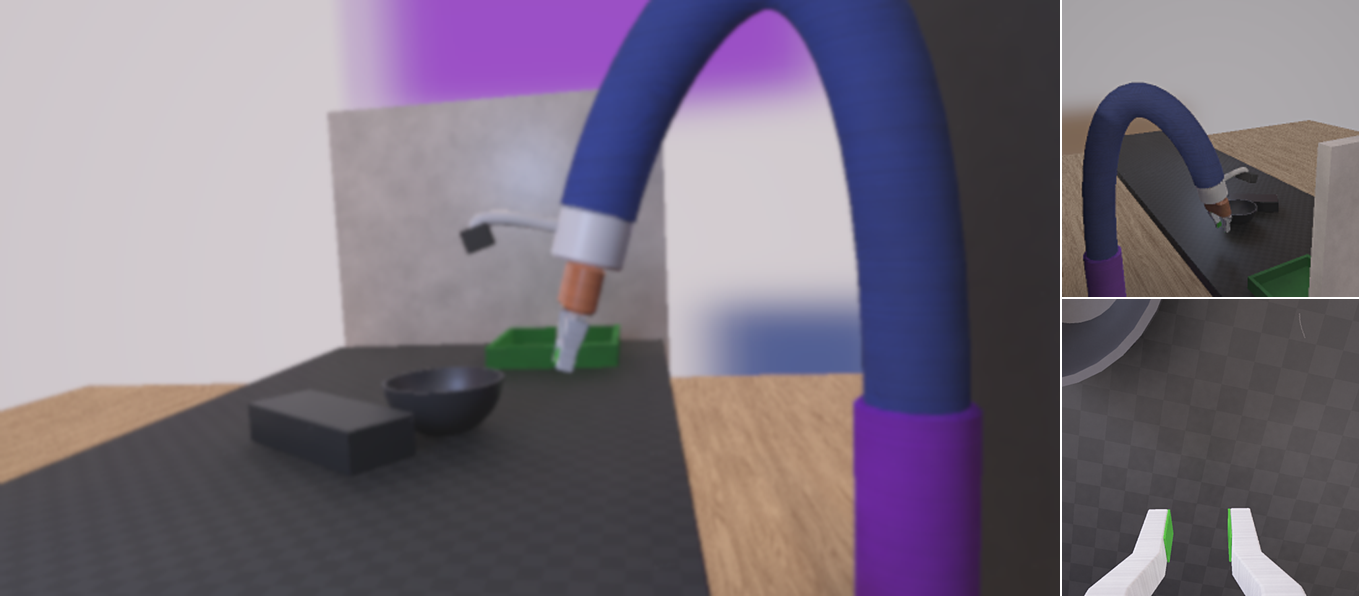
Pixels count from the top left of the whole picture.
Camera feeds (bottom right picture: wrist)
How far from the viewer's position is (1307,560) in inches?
7.18

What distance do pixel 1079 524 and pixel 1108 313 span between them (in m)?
0.116

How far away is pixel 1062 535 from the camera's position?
178 millimetres

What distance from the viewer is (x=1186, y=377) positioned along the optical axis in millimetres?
150

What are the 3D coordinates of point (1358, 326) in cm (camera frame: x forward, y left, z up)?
(14.2, -7.0, 5.7)

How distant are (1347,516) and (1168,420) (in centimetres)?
11.5

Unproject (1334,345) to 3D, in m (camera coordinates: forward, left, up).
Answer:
(0.145, -0.059, 0.049)

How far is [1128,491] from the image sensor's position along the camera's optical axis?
0.554ft

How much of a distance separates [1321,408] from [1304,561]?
0.093 metres

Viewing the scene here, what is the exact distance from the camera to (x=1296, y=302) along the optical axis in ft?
0.456

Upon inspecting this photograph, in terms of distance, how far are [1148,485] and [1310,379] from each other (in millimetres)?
101

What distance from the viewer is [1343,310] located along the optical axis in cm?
14.0

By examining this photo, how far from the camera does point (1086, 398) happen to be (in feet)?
0.502

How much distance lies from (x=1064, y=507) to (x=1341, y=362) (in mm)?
166

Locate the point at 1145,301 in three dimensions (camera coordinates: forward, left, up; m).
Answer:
(0.119, 0.025, 0.057)

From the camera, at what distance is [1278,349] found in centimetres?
14.5

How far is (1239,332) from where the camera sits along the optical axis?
0.143m
